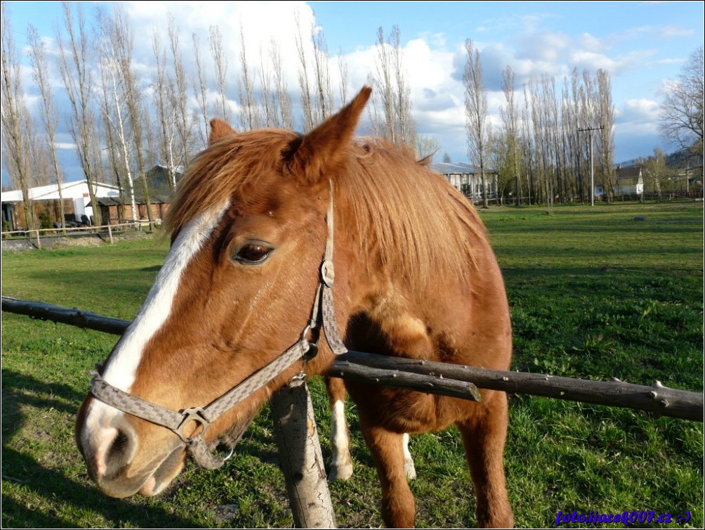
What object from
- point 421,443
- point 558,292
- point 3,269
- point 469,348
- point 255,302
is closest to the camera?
point 255,302

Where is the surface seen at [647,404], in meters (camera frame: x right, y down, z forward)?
(1.04, 0.49, 1.58)

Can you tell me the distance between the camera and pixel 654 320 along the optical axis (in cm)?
607

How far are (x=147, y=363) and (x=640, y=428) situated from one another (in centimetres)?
398

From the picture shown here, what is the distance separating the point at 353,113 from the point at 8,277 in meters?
18.7

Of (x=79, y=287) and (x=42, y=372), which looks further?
(x=79, y=287)

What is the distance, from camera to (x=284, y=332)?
1572 mm

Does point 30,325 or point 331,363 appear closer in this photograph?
point 331,363

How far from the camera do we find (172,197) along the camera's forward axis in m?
1.71

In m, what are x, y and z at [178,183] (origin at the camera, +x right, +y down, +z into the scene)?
(-0.66, -0.31, 1.69)

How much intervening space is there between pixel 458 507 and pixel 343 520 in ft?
2.75

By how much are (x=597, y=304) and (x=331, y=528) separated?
20.0 feet

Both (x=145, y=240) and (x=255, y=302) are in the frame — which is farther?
(x=145, y=240)

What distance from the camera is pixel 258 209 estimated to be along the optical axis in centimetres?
151

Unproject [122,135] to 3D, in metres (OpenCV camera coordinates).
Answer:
(-16.45, -9.26, 31.94)

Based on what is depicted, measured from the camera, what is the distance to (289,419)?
2.49 meters

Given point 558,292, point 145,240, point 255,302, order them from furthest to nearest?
point 145,240
point 558,292
point 255,302

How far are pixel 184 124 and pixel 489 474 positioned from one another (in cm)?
3417

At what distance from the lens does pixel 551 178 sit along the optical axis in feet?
165

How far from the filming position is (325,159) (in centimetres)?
162

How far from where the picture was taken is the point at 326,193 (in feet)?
5.45

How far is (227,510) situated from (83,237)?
95.6 ft

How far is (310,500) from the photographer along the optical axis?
2500mm
